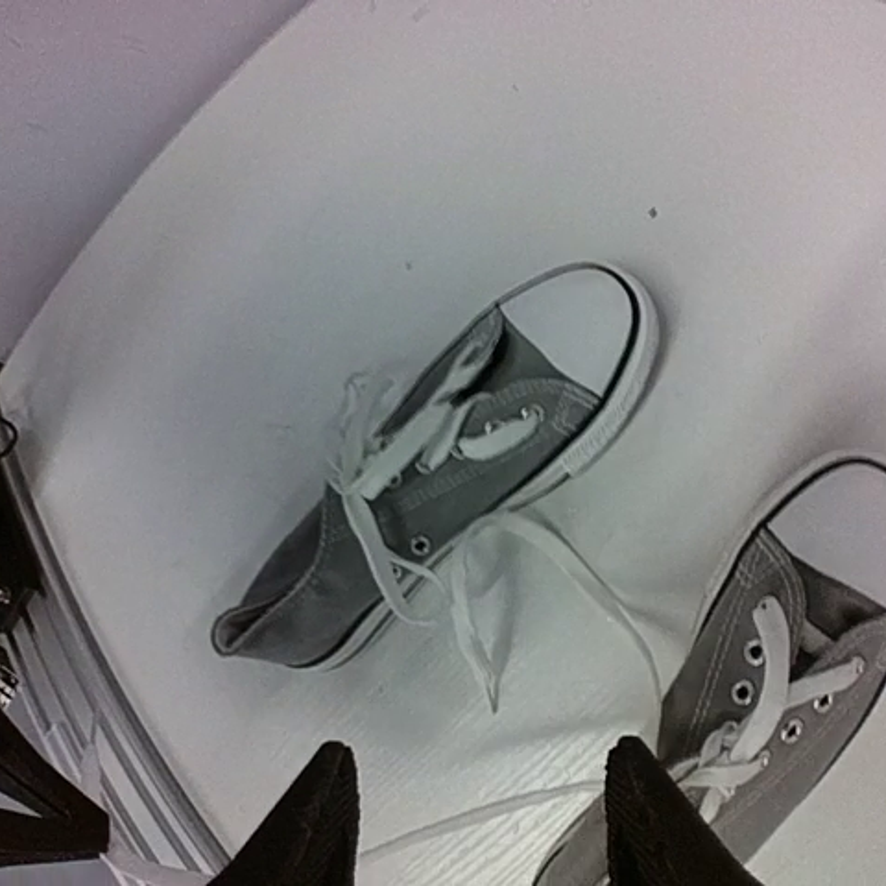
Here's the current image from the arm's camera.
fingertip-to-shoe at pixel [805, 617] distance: 6.5 inches.
